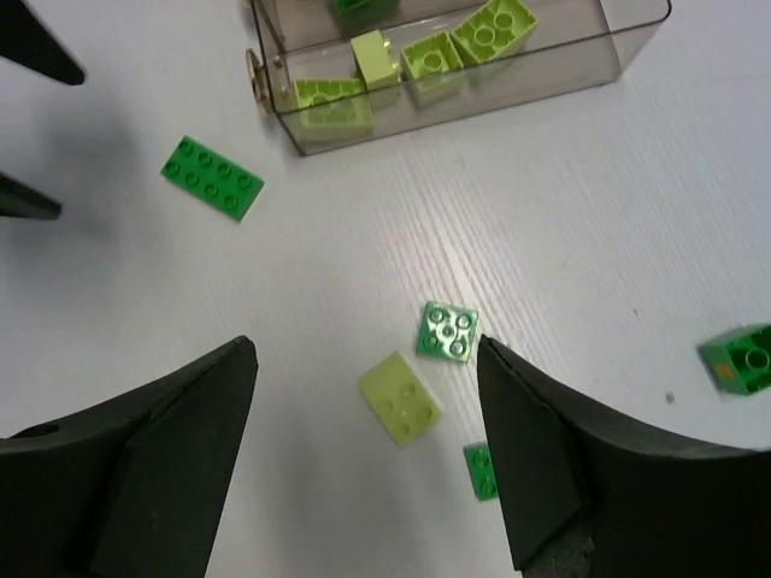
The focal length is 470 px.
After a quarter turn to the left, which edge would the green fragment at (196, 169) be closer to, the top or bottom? bottom
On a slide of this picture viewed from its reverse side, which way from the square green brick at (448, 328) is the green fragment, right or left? right
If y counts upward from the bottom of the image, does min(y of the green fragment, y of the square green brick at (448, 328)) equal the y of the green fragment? no
